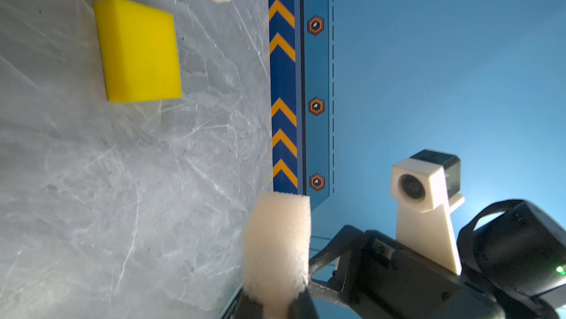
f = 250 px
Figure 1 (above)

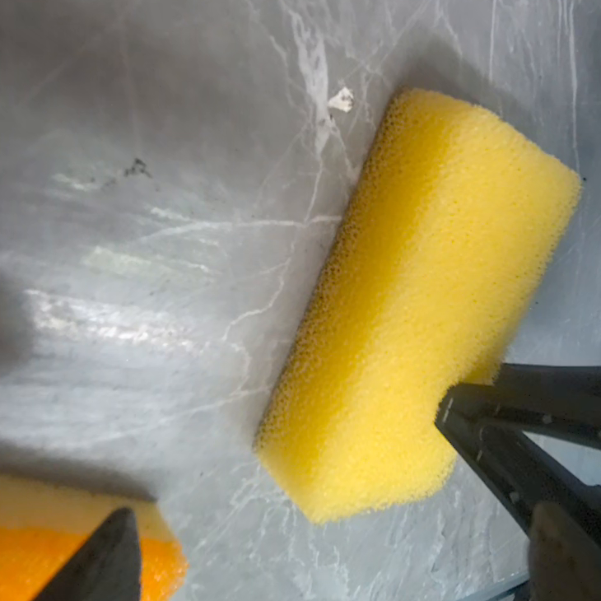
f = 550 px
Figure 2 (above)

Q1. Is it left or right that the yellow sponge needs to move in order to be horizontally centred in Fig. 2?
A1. left

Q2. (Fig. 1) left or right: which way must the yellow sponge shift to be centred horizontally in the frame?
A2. right

